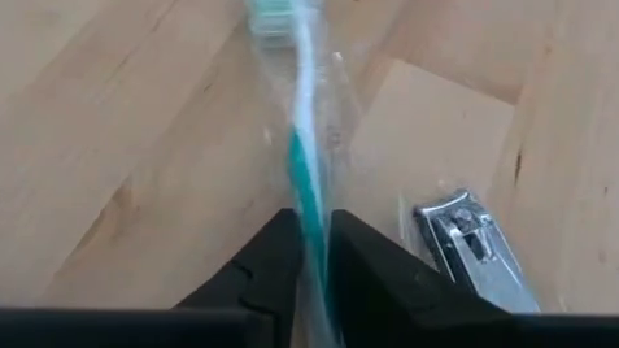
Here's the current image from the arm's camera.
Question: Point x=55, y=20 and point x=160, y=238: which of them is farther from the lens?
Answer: Point x=55, y=20.

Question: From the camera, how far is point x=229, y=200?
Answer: 4.3 inches.

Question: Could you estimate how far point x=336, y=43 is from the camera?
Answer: 5.2 inches.

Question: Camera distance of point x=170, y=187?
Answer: 4.3 inches.

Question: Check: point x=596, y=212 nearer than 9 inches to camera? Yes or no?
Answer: Yes.

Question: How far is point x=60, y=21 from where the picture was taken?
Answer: 5.1 inches.

